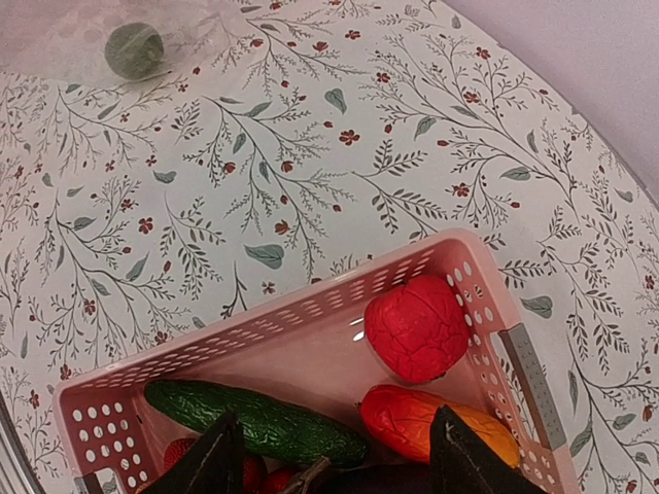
> need width of the red ball at (417, 331)
(in cm)
Around 5.7 cm.
> If you measured straight from the cucumber at (286, 432) to the eggplant at (381, 479) with a ruler, what would you get? (in cm)
Around 6.6 cm.
> How far away from the viewer does the cucumber at (286, 432) sit? (in cm)
Around 19.9 cm.
> Report the depth value at the red ball at (417, 331). (in cm)
Around 19.1 cm.
